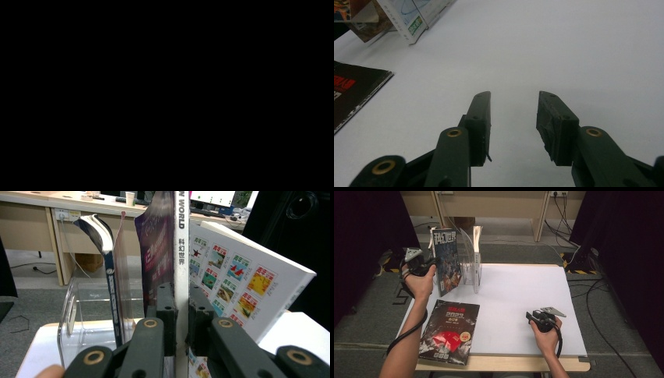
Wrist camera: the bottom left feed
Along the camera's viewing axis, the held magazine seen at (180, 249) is 3.3 inches out.
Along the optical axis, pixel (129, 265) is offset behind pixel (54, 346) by 69.9 inches.
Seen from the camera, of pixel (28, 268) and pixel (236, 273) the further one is pixel (28, 268).
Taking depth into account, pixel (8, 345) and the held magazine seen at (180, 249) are 52.9 inches apart.
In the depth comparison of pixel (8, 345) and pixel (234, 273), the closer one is pixel (234, 273).
